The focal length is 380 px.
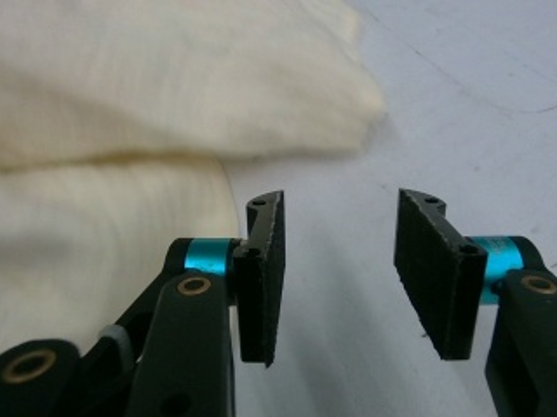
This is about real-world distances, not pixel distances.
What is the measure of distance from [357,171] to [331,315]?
0.215 ft

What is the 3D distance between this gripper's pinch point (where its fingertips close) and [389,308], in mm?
42

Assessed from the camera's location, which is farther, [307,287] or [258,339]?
[307,287]

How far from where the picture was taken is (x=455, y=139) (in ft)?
0.55

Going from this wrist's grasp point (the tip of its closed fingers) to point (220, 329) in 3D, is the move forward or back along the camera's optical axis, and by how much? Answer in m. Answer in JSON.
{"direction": "back", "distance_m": 0.053}

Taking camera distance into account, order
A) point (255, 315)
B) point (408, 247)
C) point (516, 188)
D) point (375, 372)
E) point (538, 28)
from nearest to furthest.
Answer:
1. point (255, 315)
2. point (408, 247)
3. point (375, 372)
4. point (516, 188)
5. point (538, 28)

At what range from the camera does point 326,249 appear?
5.82 inches

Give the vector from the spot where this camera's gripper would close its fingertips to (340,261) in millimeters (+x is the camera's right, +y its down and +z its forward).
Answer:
(8, 14, 33)

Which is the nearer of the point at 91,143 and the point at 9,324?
the point at 9,324

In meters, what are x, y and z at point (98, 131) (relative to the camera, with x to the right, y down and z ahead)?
(-0.086, -0.037, 0.186)

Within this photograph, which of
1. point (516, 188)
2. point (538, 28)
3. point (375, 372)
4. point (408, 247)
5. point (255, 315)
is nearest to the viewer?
point (255, 315)

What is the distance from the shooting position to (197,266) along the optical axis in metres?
0.08

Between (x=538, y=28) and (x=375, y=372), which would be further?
(x=538, y=28)

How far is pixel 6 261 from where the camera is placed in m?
0.16

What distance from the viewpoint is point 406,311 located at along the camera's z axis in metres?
0.13

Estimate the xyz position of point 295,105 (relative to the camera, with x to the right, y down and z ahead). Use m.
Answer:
(0.008, -0.051, 0.185)

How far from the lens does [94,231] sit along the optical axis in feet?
0.52

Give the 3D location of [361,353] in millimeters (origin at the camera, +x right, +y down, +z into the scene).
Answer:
(28, 49, 125)

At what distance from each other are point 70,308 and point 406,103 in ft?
0.55

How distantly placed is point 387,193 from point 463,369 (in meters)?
0.07

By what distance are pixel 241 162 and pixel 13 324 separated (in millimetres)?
106

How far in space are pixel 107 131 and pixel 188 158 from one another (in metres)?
0.04

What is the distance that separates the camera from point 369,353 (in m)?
0.12

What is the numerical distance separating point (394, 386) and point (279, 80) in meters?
0.14

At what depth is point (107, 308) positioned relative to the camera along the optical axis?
133 millimetres

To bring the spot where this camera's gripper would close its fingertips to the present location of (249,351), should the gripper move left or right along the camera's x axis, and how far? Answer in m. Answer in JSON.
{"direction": "left", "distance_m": 0.022}

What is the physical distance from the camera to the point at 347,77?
7.38 inches
